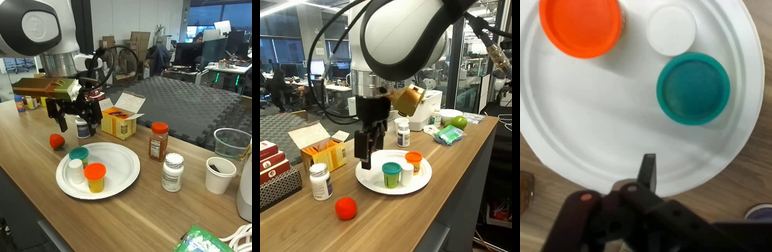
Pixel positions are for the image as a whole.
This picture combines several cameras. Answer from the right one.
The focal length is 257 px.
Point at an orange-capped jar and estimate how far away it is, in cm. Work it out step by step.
Position in the image: (582, 26)
Opposite edges: (543, 29), (622, 29)
Size in pixels = 622 - 543 = 79 px
Physical size ≈ 5.0 cm
Depth = focal length * physical size / size in pixels = 257 * 5.0 / 79 = 16.3 cm
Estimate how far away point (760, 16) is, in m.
0.21
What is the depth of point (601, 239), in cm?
11.1
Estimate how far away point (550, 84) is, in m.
0.23
